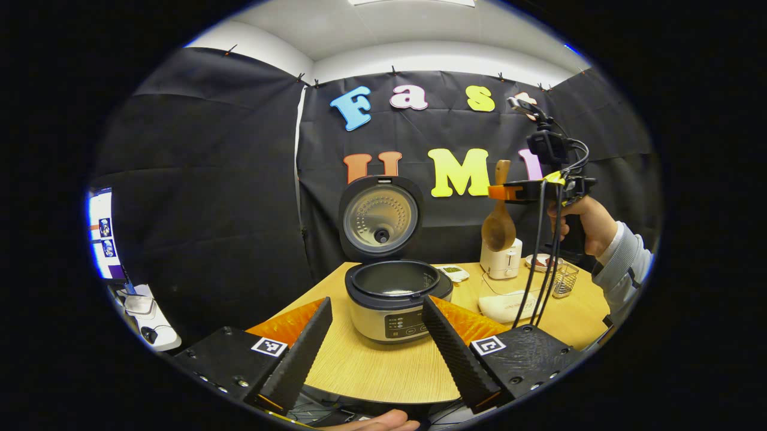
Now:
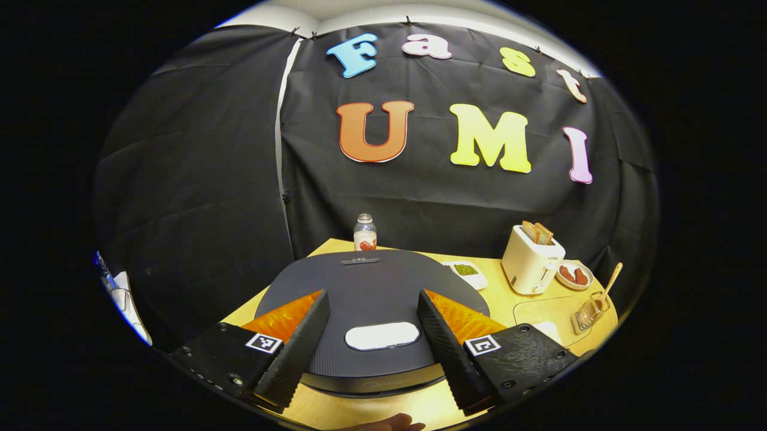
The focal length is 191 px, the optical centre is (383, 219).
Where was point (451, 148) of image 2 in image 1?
[431, 185]
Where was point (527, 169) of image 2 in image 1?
[490, 192]
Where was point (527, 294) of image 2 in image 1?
[502, 278]
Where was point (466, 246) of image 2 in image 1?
[451, 256]
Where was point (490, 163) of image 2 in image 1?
[461, 192]
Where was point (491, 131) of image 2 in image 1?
[459, 168]
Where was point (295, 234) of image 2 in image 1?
[312, 263]
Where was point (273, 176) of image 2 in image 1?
[293, 213]
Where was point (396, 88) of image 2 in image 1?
[387, 140]
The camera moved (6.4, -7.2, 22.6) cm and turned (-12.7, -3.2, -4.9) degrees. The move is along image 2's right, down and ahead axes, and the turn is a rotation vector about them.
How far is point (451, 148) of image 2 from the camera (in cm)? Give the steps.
In image 1: (431, 185)
Lens distortion: too large to triangulate
Depth ≈ 60.9 cm
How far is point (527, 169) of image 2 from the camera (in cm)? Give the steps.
In image 1: (490, 192)
Lens distortion: too large to triangulate
Depth ≈ 55.4 cm
